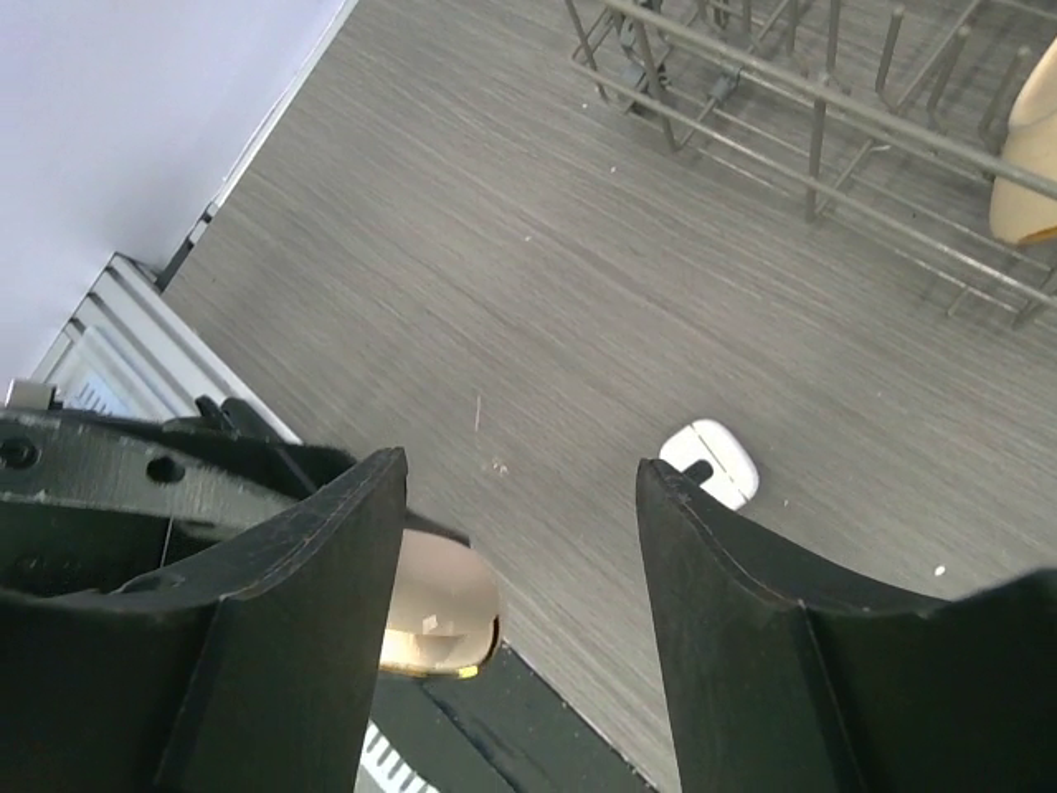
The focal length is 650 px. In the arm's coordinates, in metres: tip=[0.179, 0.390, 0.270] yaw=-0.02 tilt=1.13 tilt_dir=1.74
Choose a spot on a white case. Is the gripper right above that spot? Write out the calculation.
White case: at (710, 461)
Going straight down, the gripper lands at: (683, 517)
Offset right in the image: about 0.020 m
Offset up in the image: about 0.029 m
Image right, in the arm's axes = (cos(yaw), sin(yaw)) = (cos(-0.02), sin(-0.02)) = (1.000, -0.020)
Image up, in the arm's axes = (-sin(yaw), cos(yaw)) = (0.020, 1.000)
Move = offset right * image right + offset up * image up = 0.020 * (1.000, -0.020) + 0.029 * (0.020, 1.000) = (0.021, 0.029) m
Goal = tip + move = (0.179, 0.390) + (0.021, 0.029) = (0.200, 0.419) m
Length of the move = sqrt(0.021^2 + 0.029^2) = 0.036 m
Lined up (within 0.02 m)? 0.036 >= 0.02, so no
